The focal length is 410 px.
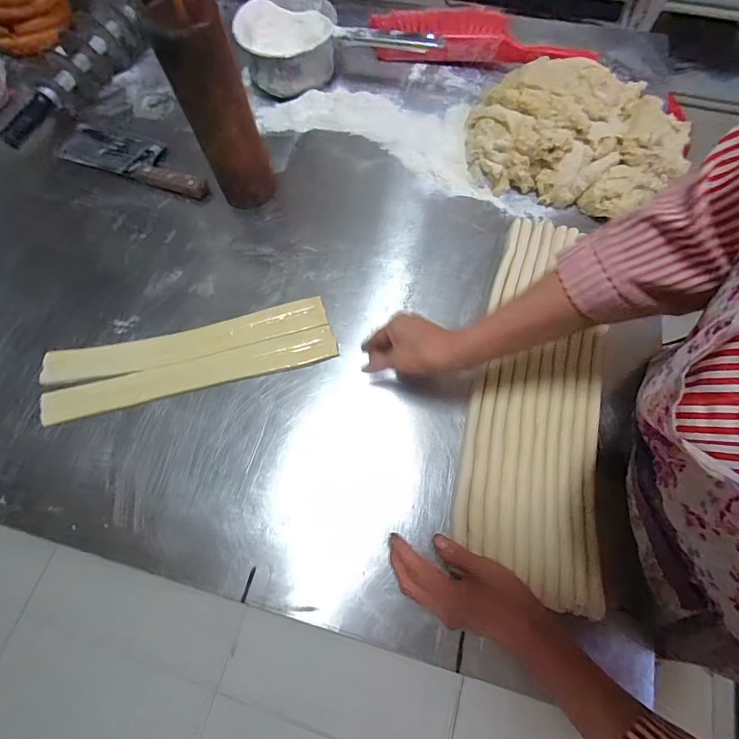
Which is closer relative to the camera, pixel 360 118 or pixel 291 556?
pixel 291 556

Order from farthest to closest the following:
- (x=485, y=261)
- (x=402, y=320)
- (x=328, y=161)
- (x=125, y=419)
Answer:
(x=328, y=161) > (x=485, y=261) > (x=125, y=419) > (x=402, y=320)

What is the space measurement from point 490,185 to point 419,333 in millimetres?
328

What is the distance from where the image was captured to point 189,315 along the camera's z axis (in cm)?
56.4

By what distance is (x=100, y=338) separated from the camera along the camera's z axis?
0.567 metres

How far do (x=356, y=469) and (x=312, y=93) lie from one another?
24.95 inches

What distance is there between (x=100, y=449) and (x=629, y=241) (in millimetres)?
606

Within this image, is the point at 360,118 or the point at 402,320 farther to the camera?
the point at 360,118

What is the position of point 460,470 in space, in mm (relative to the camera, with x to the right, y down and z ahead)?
(108, 120, 486)

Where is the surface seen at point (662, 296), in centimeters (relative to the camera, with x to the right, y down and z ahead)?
(23.1, -5.7, 32.3)

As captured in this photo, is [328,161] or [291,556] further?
[328,161]

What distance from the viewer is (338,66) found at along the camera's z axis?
738mm

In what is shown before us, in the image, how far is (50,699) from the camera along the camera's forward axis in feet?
5.023

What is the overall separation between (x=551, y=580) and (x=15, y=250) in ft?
2.861

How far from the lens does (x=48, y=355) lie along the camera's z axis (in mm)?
550

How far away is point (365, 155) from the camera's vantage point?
0.668m

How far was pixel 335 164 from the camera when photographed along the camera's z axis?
0.663 m

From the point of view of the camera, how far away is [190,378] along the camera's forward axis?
531 millimetres

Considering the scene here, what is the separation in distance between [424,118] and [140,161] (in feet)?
1.557

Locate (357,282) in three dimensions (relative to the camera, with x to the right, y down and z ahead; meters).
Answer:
(-0.017, -0.123, 0.578)

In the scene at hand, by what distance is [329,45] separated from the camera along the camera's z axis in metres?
0.657

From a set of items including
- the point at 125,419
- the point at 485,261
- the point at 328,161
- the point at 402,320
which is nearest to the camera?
the point at 402,320

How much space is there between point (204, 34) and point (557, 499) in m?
0.621
